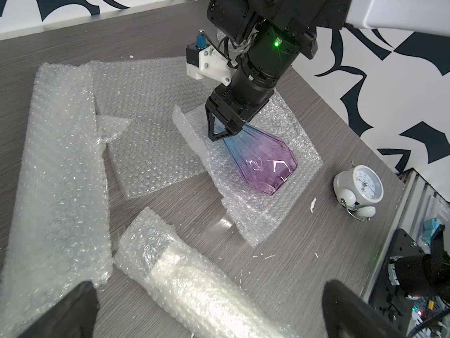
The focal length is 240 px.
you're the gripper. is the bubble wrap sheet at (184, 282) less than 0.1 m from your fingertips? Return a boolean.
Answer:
False
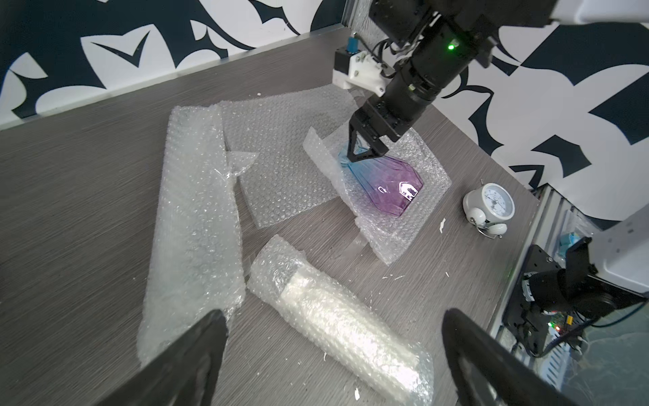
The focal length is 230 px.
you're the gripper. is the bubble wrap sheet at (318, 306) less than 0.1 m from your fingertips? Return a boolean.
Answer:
False
